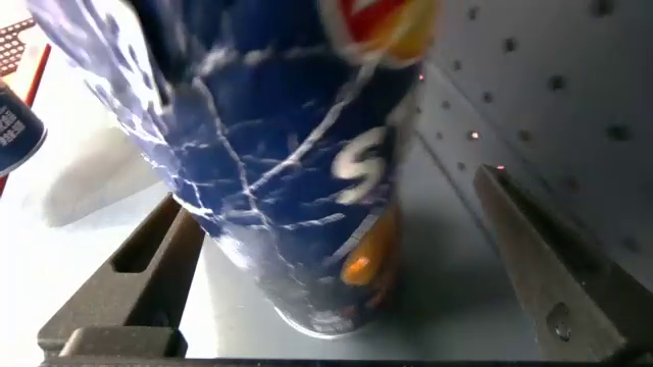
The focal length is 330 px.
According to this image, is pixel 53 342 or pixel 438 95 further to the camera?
pixel 438 95

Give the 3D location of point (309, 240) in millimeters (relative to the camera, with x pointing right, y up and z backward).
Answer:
(-4, -13, -78)

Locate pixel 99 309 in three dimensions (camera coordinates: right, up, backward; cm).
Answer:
(-4.6, -2.6, -6.7)

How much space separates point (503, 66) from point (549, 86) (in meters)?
0.025

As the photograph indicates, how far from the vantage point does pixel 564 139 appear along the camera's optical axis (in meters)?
0.117

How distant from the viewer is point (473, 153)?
17.8 cm

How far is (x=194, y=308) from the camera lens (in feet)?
0.613

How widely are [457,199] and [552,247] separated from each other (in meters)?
0.124

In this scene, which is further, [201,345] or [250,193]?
[201,345]

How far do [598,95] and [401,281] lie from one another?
123 mm

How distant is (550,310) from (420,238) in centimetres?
11.3

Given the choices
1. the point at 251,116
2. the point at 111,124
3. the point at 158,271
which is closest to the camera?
the point at 251,116

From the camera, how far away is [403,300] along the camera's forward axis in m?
0.178

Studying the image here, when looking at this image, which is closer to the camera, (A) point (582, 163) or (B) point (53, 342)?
(B) point (53, 342)

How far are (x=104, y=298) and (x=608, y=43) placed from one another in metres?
0.143

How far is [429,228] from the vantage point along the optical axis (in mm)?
198

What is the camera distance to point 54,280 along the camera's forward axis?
0.202 m

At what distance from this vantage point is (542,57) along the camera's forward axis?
0.116 metres

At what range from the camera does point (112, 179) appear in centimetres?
24.6

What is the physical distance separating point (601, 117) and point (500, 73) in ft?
0.156

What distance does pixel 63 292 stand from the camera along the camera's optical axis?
198 mm

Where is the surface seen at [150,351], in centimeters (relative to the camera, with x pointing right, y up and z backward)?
(-3.1, -3.0, -6.0)

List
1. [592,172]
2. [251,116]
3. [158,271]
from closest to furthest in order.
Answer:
[251,116] → [158,271] → [592,172]
